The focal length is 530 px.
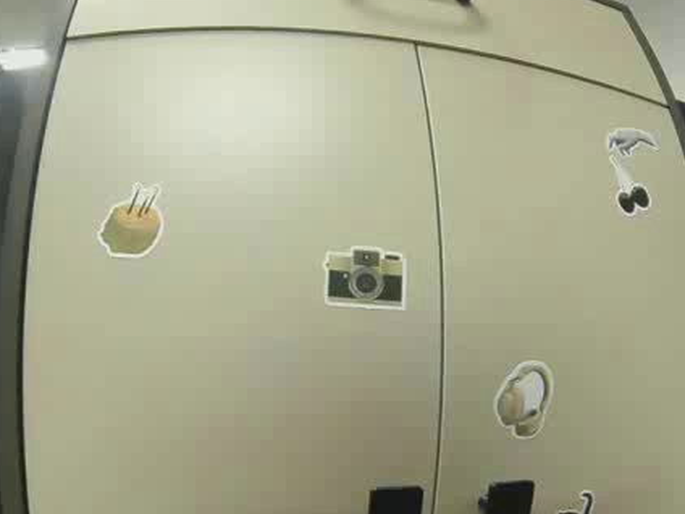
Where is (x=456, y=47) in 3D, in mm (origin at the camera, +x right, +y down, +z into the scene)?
(92, -185, 364)

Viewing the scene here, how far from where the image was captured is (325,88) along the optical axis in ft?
1.07

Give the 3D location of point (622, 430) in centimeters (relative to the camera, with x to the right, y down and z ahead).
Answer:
(20.7, 12.5, 31.4)

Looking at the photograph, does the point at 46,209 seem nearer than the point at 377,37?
Yes

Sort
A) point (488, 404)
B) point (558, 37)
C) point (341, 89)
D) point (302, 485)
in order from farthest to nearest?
point (558, 37) > point (341, 89) > point (488, 404) > point (302, 485)

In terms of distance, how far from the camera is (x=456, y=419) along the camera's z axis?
286 millimetres

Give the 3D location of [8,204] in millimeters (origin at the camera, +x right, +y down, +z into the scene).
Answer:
(-195, -45, 263)

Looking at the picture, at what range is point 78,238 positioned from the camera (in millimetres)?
268

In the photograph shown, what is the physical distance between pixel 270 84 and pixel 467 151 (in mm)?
135

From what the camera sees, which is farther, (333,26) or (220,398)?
(333,26)

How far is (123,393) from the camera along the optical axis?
25.2cm

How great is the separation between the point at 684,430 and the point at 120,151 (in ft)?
1.53

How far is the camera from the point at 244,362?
0.27 meters

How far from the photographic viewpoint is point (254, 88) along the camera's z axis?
31.6 centimetres

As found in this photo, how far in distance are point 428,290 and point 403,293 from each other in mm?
16

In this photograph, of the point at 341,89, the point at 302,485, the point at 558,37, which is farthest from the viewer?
the point at 558,37

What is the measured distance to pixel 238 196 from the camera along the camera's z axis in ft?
0.96

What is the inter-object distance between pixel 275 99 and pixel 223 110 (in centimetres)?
3.4

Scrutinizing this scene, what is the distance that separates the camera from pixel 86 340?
255mm

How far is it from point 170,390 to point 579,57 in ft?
1.46

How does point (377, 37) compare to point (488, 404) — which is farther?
point (377, 37)

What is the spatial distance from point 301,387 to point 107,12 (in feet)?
1.08

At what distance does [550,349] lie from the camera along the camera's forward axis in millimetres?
312
